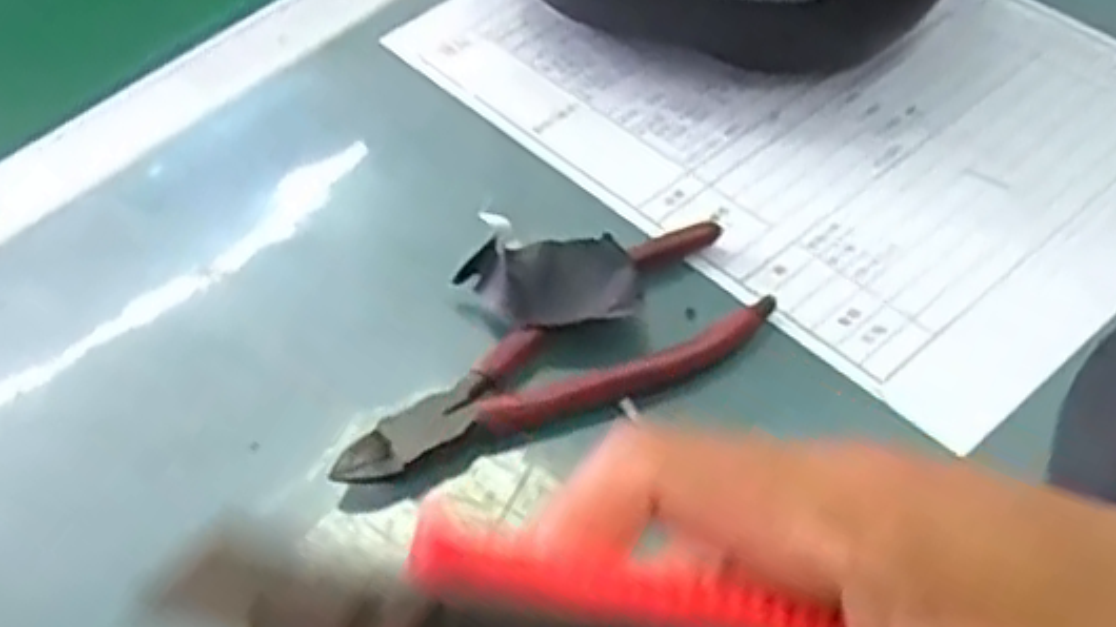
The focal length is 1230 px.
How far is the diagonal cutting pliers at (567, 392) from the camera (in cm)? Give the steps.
Edge pixels: (342, 484), (720, 228)
Physical size parallel to the image plane ≈ 14.8 cm
Size in the image = sqrt((720 - 342)^2 + (484 - 228)^2) = 457 px
Depth = focal length * physical size / size in the image = 1230 * 14.8 / 457 = 39.8 cm
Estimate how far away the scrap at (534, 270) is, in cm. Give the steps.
Edge pixels: (462, 263), (641, 295)
Physical size parallel to the image plane ≈ 6.1 cm
Size in the image = sqrt((641 - 462)^2 + (295 - 263)^2) = 182 px
Depth = focal length * physical size / size in the image = 1230 * 6.1 / 182 = 41.2 cm
